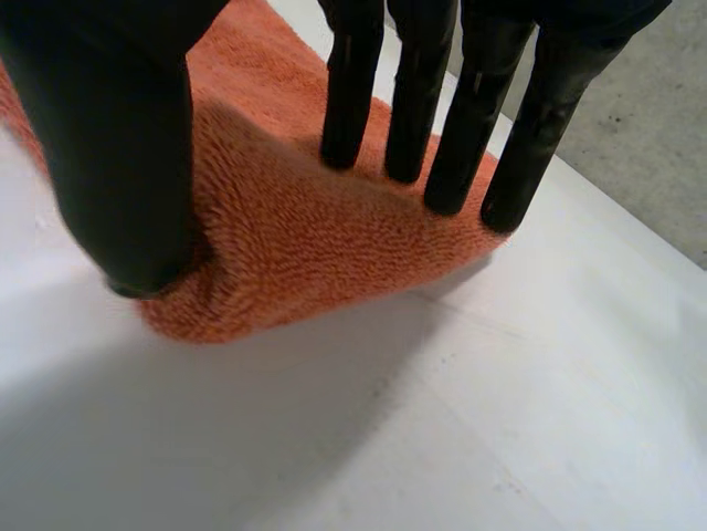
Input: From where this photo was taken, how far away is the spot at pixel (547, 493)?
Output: 147 mm
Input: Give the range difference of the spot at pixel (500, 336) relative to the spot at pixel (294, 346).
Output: 61 mm
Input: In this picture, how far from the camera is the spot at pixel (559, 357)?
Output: 212 mm
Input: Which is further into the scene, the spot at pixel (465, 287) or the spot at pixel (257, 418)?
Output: the spot at pixel (465, 287)
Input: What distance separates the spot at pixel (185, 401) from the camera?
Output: 110 mm
